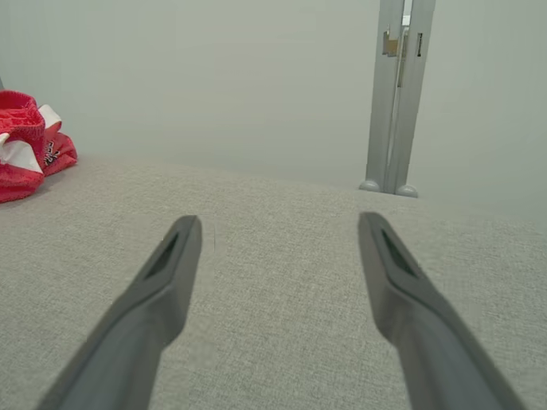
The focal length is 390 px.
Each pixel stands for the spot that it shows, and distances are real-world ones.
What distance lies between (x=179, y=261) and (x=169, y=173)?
0.416 m

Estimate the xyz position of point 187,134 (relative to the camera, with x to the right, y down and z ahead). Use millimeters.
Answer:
(-188, -156, 858)

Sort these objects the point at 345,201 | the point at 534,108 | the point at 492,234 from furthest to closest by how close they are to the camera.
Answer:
the point at 534,108
the point at 345,201
the point at 492,234

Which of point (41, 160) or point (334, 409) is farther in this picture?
point (41, 160)

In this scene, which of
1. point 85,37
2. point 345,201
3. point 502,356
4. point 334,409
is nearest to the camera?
point 334,409

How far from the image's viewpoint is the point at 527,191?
0.649 metres

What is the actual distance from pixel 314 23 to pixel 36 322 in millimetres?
592

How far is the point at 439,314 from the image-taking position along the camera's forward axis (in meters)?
0.076

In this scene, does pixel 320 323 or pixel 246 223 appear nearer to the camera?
pixel 320 323

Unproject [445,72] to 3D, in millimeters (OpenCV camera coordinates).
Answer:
(270, -208, 615)

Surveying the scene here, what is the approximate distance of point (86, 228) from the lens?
0.377 metres

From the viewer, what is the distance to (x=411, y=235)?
354mm

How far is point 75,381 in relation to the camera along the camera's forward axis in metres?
0.062

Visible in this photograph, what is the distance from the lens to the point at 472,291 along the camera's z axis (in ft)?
0.942

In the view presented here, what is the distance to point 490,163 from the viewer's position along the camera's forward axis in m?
0.652

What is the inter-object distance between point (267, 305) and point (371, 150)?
20.01 inches

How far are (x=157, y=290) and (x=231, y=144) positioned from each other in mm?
763

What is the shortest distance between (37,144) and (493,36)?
63.7 cm

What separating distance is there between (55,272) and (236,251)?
150mm

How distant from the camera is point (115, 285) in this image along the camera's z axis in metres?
0.303

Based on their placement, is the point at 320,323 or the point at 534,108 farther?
the point at 534,108

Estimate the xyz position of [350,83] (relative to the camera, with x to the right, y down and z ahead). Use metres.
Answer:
(0.134, -0.211, 0.677)

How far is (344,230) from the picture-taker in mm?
362
